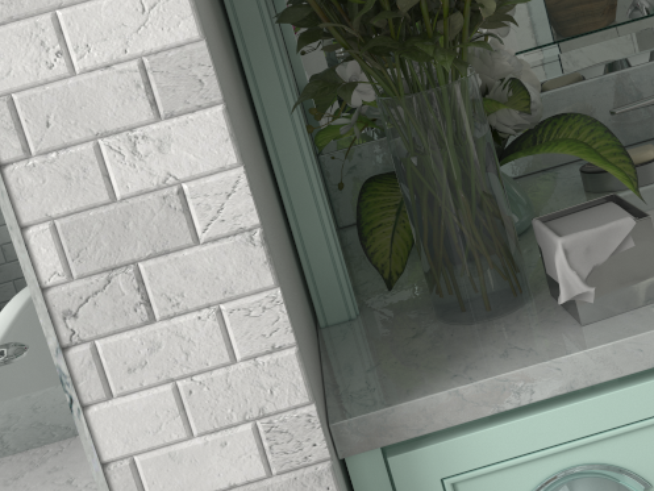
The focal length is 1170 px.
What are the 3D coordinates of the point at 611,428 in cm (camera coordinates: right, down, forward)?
(33, 21, 137)

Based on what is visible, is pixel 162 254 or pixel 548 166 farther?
pixel 548 166

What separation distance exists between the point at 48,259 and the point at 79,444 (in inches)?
12.6

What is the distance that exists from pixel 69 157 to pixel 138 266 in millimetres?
133

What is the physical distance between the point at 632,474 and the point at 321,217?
0.51 meters

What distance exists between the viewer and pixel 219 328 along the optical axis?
1.23 m

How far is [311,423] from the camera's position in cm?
126

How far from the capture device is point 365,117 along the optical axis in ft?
5.65

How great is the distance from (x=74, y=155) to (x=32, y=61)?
10cm

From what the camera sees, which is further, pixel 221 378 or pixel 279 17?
pixel 279 17

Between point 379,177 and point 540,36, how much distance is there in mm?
454

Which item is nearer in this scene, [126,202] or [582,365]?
[126,202]

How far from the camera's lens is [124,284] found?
121cm

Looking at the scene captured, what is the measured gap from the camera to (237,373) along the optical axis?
4.08 feet

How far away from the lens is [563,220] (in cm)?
145

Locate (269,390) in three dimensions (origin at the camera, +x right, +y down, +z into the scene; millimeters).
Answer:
(-60, 150, 1252)

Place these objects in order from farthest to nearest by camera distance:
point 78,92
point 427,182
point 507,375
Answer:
1. point 427,182
2. point 507,375
3. point 78,92

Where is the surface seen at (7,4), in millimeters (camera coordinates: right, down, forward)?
(-310, -233, 1120)

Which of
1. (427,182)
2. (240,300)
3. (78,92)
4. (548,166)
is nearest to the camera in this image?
(78,92)

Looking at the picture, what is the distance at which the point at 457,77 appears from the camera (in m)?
1.47

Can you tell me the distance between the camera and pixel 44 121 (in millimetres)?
1154

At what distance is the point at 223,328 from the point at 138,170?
19 centimetres

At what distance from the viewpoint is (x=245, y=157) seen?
123cm
